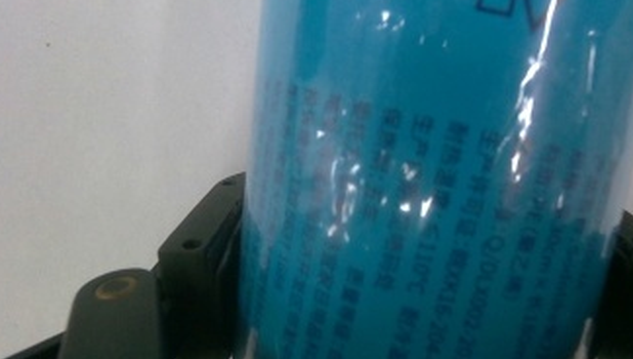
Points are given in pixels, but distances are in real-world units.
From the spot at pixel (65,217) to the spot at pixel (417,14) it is 10 cm.
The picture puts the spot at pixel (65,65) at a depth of 10 cm.
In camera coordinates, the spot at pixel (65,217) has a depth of 11 cm.
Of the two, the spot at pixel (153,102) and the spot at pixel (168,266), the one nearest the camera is the spot at pixel (168,266).
